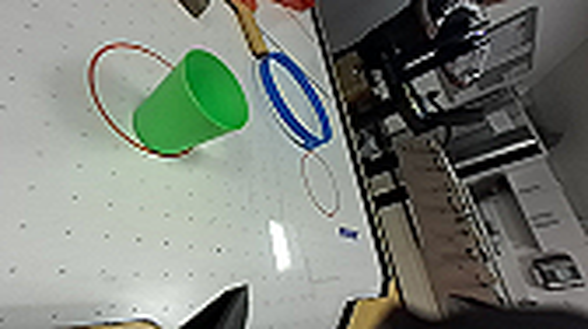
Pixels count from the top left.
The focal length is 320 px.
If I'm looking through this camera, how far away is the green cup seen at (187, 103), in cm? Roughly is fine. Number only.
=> 25
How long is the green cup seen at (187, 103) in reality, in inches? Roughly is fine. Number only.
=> 4
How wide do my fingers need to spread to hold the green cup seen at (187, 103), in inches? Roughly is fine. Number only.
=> 2
